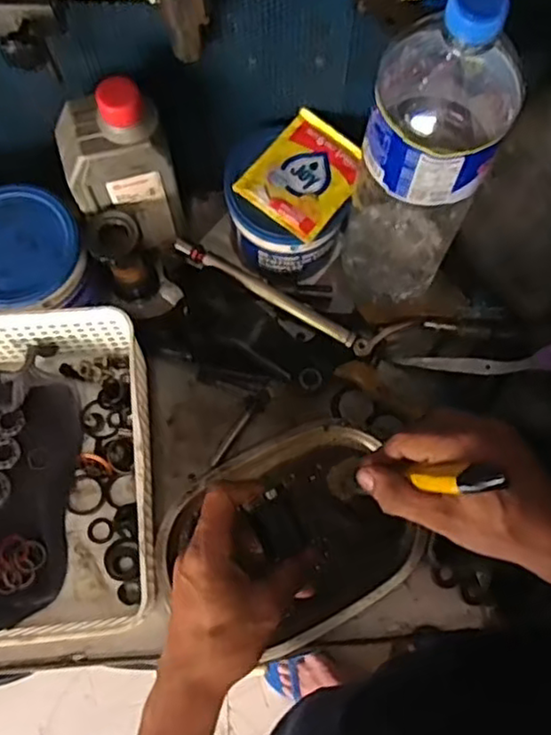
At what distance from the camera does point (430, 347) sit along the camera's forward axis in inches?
24.05

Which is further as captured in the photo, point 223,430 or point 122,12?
point 223,430

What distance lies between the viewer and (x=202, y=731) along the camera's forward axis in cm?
39.3

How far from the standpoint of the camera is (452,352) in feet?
1.99

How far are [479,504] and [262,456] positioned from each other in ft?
0.67

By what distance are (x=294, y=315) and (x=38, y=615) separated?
32.6 cm

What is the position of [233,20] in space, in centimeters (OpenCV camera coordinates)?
(-2.9, -24.1, 47.8)

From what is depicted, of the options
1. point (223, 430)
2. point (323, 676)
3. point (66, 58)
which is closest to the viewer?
point (66, 58)

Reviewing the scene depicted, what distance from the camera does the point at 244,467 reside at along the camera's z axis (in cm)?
54.9

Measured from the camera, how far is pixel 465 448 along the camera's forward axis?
0.41 metres

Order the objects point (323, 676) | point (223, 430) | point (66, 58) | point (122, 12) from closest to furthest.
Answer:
point (122, 12)
point (66, 58)
point (223, 430)
point (323, 676)

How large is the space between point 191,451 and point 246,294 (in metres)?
0.15

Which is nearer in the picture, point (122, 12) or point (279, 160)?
point (122, 12)

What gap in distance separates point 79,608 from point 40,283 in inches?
10.22

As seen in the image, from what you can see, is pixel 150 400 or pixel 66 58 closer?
pixel 66 58

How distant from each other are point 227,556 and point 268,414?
18.4 centimetres

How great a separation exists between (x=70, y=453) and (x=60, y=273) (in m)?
0.15

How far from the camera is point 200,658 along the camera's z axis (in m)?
0.40

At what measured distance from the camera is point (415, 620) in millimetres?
524

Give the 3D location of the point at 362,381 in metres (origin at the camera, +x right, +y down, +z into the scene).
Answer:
(0.078, 0.013, 0.587)

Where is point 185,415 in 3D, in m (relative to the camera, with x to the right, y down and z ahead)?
(-0.080, 0.043, 0.590)

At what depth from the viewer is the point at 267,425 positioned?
59.0cm

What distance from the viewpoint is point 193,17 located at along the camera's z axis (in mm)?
446
